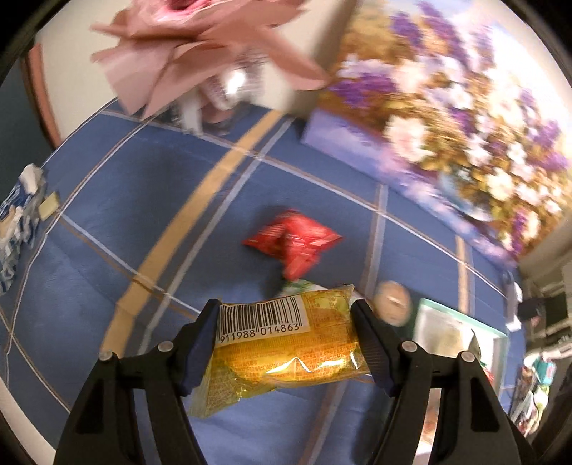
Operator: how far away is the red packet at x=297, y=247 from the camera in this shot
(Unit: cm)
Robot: 20.2 cm
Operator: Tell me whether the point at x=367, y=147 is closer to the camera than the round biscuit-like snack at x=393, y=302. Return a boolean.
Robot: false
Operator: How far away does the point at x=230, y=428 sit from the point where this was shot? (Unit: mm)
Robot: 150 mm
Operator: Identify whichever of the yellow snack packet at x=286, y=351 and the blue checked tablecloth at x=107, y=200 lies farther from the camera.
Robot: the blue checked tablecloth
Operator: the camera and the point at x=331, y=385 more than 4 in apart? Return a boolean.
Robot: true
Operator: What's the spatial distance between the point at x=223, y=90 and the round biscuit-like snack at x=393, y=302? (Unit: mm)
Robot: 295 mm
